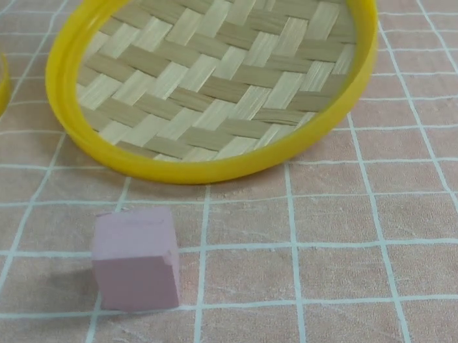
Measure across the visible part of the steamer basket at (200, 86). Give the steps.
Actual size ≈ 21.0 cm
Opposite edges: (47, 91), (362, 91)
Apparent size = 362 - 47 = 315 px
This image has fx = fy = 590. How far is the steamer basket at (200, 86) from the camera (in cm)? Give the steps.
Depth = focal length · actual size / apparent size = 590 · 21.0 / 315 = 39.3 cm
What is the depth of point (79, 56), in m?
0.432
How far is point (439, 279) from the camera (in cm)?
29.7
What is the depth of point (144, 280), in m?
0.267
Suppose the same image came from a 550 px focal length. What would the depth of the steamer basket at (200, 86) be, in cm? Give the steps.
Depth = focal length · actual size / apparent size = 550 · 21.0 / 315 = 36.7 cm
